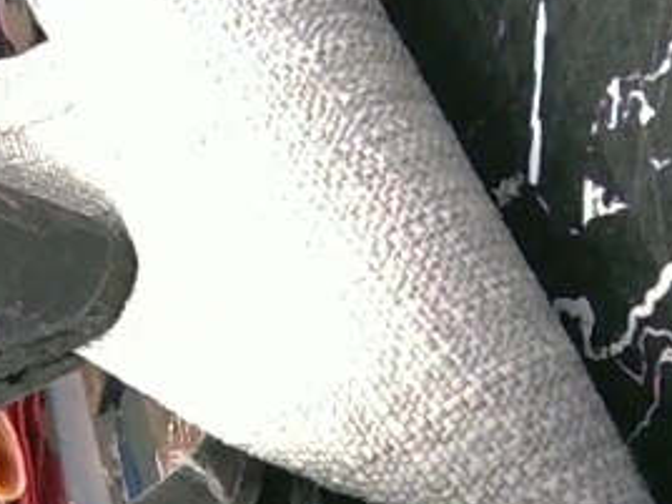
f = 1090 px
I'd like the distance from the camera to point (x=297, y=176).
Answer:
Approximately 101 millimetres
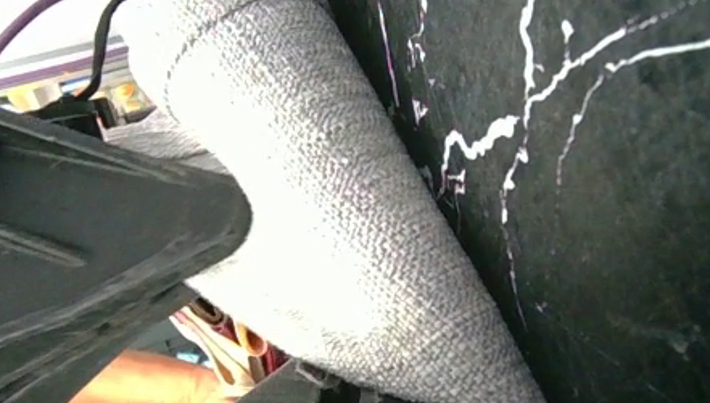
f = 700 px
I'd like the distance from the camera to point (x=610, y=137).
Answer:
Approximately 62 millimetres
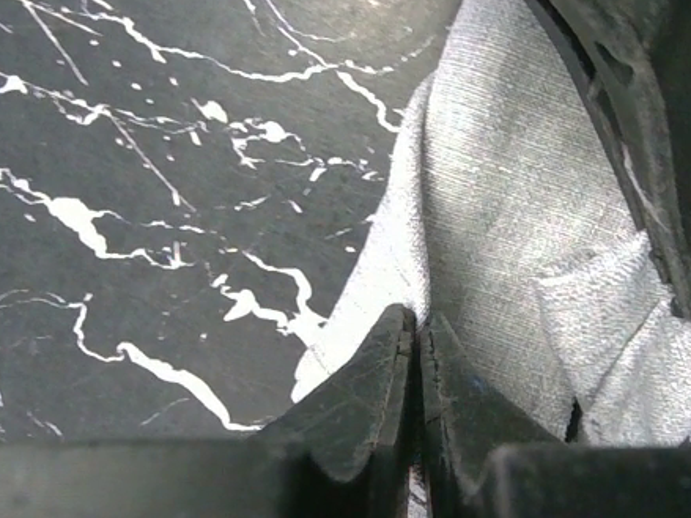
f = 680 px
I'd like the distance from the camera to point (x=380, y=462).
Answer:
Approximately 74 millimetres
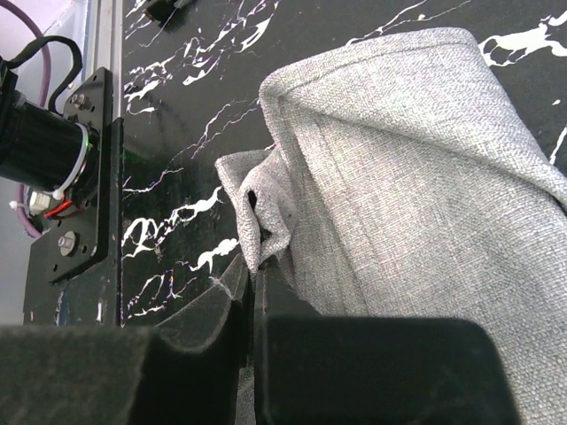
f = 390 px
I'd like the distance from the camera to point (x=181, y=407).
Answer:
Approximately 44 millimetres
